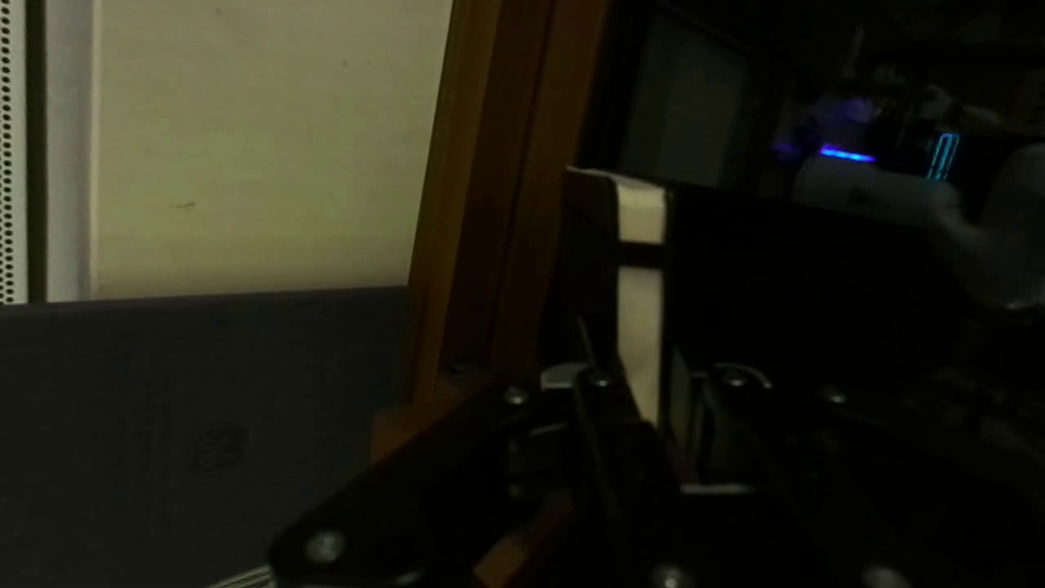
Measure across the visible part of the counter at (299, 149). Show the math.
Actual size ≈ 13.9 cm
Edges: (92, 149), (429, 149)
Apparent size = 429 − 92 = 337 px
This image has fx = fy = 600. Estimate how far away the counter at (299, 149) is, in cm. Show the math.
Distance = focal length × actual size / apparent size = 600 × 13.9 / 337 = 24.7 cm
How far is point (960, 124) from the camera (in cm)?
148.9
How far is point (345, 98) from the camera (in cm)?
26.9
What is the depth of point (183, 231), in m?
0.242
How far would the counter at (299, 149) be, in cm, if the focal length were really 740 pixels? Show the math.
Distance = focal length × actual size / apparent size = 740 × 13.9 / 337 = 30.5 cm
